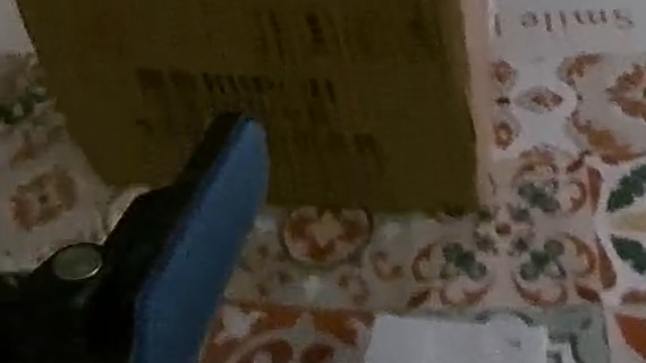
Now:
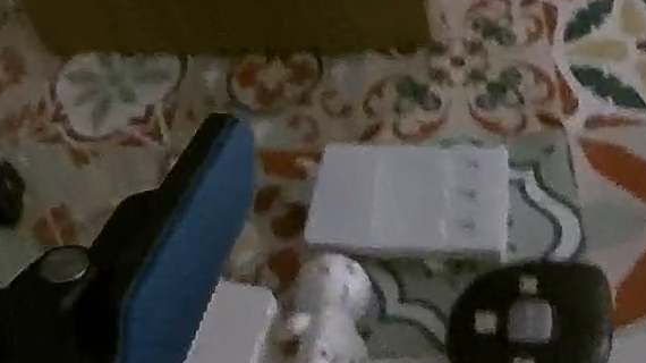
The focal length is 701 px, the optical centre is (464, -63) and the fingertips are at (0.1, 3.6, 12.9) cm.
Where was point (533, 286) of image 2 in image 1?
out of view
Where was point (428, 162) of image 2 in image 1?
[473, 338]
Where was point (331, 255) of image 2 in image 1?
out of view
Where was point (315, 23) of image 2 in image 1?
[367, 188]
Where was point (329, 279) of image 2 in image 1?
out of view
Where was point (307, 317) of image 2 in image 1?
out of view
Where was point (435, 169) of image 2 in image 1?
[480, 345]
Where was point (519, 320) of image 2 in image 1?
out of view
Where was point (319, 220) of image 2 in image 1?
out of view
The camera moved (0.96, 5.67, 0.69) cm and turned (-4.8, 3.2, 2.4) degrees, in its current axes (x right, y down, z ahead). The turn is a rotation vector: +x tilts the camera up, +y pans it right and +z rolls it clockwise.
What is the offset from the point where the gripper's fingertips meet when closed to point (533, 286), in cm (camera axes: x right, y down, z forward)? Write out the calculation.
Same point in image 1: out of view, so can't triangulate
Depth ≈ 20.5 cm
Right of the camera ≈ 2.2 cm
Down from the camera ≈ 11.2 cm
From the fingertips = (right, down, depth) − fingertips = (2.2, 11.2, 20.5) − (0.1, 3.6, 12.9) = (2.1, 7.6, 7.6) cm
Would the fingertips close on that exact spot? no
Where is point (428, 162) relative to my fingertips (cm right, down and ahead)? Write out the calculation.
Same point in image 1: (473, 338)
Lens distortion: too large to triangulate
Depth ≈ 26.2 cm
Right of the camera ≈ -1.4 cm
Down from the camera ≈ 8.7 cm
From the fingertips = (right, down, depth) − fingertips = (-1.4, 8.7, 26.2) − (0.1, 3.6, 12.9) = (-1.5, 5.1, 13.3) cm
Would the fingertips close on that exact spot? no
